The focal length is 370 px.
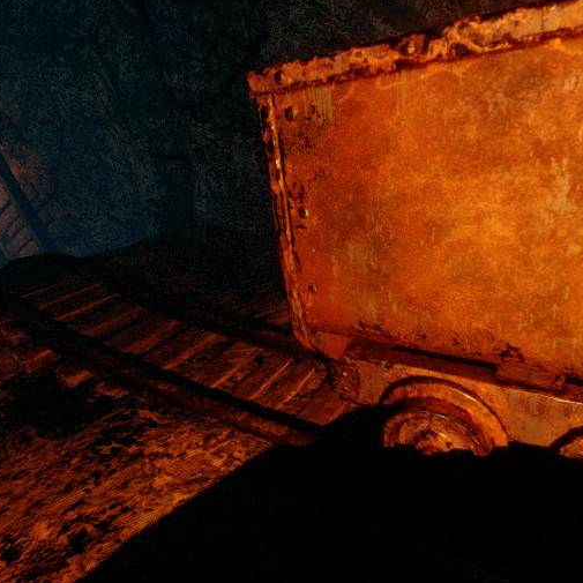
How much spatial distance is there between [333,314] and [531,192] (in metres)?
0.57

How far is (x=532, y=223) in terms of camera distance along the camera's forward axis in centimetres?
70

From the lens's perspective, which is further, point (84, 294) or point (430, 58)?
point (84, 294)

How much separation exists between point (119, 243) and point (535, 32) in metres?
7.90

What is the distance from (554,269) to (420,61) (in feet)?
1.58

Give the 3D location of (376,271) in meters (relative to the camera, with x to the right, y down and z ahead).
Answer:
(0.22, -0.05, 0.93)

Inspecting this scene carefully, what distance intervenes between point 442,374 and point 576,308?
0.57m

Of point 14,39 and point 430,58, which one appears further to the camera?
point 14,39

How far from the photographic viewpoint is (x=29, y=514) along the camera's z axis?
1.48m

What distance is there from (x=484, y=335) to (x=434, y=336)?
0.12m

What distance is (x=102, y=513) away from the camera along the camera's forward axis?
4.70 ft

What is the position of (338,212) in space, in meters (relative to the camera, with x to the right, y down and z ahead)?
(0.12, -0.20, 0.93)

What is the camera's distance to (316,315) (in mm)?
1109

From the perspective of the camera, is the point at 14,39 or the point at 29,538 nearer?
the point at 29,538

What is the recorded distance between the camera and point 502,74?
644 mm

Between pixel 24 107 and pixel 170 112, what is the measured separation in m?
3.48

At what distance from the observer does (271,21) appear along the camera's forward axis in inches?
151

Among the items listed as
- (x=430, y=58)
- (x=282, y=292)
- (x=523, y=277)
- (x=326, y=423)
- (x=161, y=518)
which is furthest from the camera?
(x=282, y=292)

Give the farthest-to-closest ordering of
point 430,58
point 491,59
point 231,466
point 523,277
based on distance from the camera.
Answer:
point 231,466, point 523,277, point 430,58, point 491,59

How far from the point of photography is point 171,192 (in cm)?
506

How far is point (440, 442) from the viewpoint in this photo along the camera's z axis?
3.83 ft

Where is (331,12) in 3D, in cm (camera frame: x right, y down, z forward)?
(40, -262, 354)

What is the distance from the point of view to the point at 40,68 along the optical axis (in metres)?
6.06
